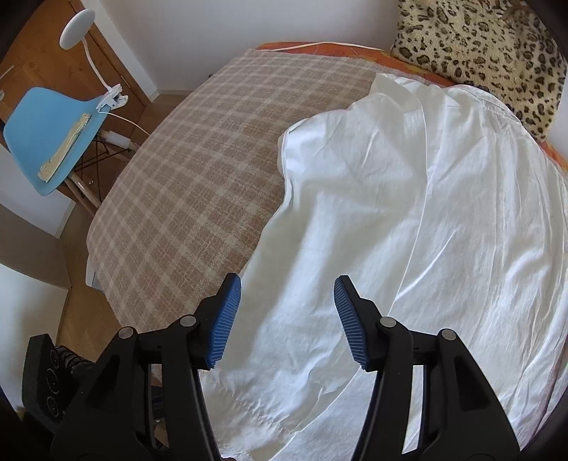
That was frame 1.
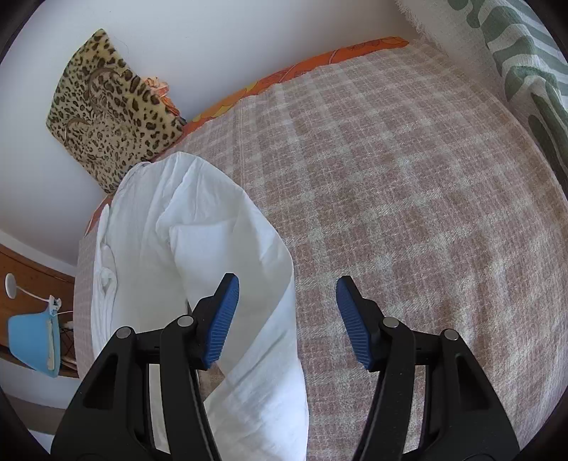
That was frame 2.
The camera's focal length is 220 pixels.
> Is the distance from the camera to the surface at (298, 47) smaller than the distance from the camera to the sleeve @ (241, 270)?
Nope
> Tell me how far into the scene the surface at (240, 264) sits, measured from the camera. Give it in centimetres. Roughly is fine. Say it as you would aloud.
Nineteen centimetres
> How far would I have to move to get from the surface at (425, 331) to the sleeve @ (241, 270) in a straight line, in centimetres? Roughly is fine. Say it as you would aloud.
Sixteen centimetres
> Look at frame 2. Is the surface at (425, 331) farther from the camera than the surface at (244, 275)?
Nope
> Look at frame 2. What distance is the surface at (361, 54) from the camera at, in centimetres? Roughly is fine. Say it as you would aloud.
Twenty-seven centimetres
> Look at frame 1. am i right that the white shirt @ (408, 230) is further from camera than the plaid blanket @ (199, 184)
Nope
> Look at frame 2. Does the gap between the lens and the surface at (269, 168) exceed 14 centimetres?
Yep
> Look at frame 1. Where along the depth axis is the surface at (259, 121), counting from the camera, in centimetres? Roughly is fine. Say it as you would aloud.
Twenty-six centimetres
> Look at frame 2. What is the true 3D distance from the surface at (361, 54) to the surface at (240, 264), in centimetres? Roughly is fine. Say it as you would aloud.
Thirty-seven centimetres
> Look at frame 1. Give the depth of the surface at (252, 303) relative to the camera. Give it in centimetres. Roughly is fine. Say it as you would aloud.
Seventeen centimetres
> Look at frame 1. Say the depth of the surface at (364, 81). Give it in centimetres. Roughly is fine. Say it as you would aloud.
Twenty-six centimetres
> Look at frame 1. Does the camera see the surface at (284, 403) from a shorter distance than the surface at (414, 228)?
Yep
